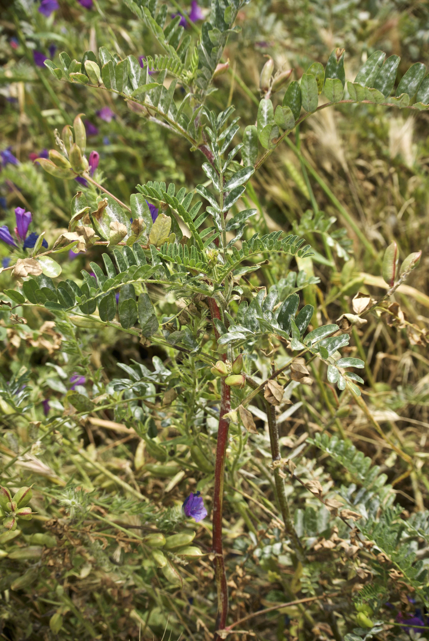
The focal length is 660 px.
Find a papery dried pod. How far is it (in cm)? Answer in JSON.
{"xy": [80, 133], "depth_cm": 45.8}
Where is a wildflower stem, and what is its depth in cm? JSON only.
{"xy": [219, 493], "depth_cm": 47.6}
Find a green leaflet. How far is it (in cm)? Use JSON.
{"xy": [387, 75], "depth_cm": 43.3}
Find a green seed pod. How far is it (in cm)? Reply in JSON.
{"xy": [390, 264], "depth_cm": 48.4}
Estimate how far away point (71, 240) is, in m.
0.403
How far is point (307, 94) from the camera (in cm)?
43.5
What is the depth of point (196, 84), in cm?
45.7
